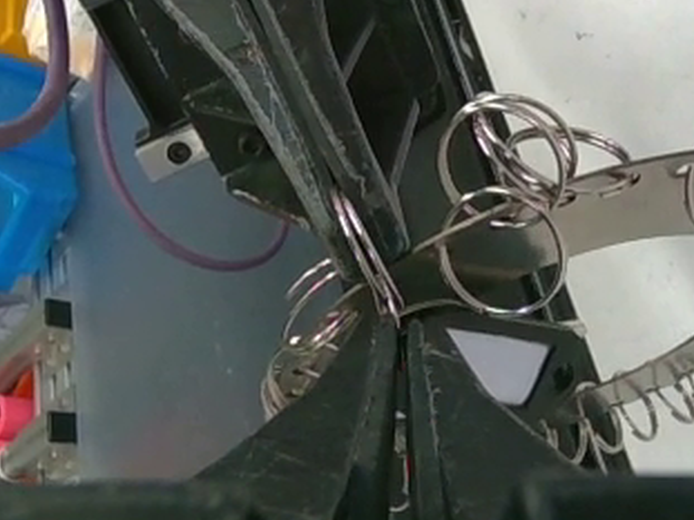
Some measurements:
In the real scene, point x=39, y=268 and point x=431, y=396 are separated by 96cm, point to point.
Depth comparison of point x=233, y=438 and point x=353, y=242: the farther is point x=233, y=438.
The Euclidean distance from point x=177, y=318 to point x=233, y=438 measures 14cm.
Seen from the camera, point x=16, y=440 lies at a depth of 88cm.
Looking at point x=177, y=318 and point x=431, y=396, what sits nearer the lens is point x=431, y=396.
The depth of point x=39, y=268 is 100cm.
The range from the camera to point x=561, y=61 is 50cm.
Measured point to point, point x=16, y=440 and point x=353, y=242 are 81cm apart.
